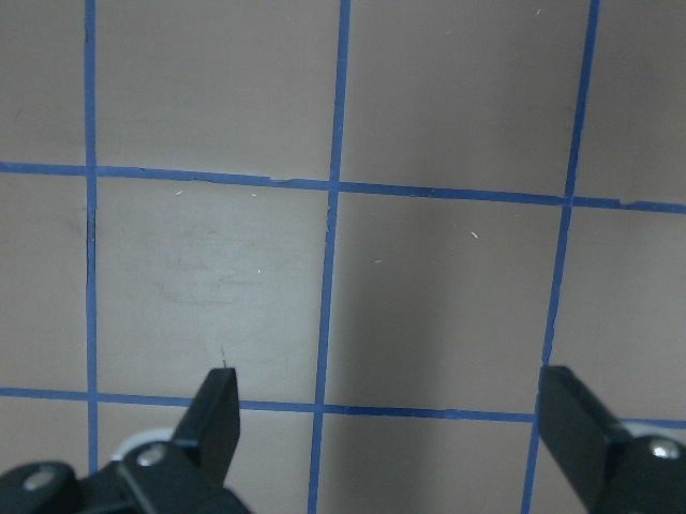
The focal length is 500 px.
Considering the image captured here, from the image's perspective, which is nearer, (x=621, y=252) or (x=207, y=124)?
(x=207, y=124)

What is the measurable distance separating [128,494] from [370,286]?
1.420ft

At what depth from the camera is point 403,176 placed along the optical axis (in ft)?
1.65

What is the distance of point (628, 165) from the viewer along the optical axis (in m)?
0.51

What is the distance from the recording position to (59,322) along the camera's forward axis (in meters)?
0.52

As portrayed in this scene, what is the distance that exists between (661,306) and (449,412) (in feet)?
0.83

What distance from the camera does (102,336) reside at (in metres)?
0.52

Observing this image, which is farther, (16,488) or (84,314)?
(84,314)

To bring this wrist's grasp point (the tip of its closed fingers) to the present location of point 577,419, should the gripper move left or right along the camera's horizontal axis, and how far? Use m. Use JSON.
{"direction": "right", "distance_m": 0.042}

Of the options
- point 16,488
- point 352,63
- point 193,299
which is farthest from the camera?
point 193,299

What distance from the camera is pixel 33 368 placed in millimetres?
522

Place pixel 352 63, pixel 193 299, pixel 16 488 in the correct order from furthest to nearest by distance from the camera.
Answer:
pixel 193 299 → pixel 352 63 → pixel 16 488

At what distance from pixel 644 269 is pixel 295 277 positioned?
366mm

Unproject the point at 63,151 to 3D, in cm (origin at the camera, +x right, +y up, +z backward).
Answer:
(-28.2, 10.2, -48.9)

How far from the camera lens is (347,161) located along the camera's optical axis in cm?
49.8

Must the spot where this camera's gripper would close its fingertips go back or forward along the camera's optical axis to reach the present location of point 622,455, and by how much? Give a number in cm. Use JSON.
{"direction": "back", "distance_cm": 5.7}

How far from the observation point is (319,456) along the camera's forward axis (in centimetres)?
54.7

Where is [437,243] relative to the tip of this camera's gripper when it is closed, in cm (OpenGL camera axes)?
(7.7, 5.1, -35.4)

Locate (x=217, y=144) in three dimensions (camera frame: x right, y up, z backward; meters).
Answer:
(-0.132, 0.109, -0.492)

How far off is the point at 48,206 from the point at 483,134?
0.44m

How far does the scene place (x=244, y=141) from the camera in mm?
493

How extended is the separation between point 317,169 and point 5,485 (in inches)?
16.88

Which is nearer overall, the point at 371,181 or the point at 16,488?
the point at 16,488

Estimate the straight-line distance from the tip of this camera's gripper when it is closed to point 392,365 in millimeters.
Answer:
383

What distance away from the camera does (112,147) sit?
1.606 feet

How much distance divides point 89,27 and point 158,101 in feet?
0.30

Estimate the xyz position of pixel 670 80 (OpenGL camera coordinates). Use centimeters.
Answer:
(31.6, 17.4, -49.6)
